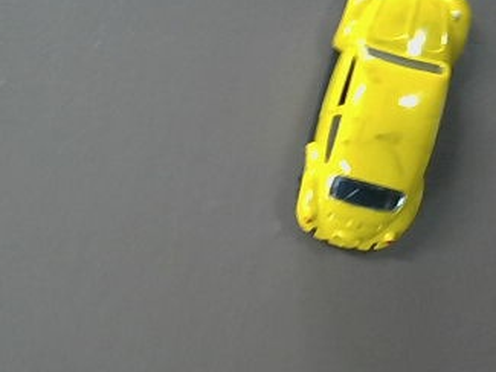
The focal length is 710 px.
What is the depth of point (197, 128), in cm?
29.1
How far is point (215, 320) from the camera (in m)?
0.29
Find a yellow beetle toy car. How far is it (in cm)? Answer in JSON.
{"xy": [400, 35], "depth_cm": 26.4}
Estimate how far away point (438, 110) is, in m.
0.27
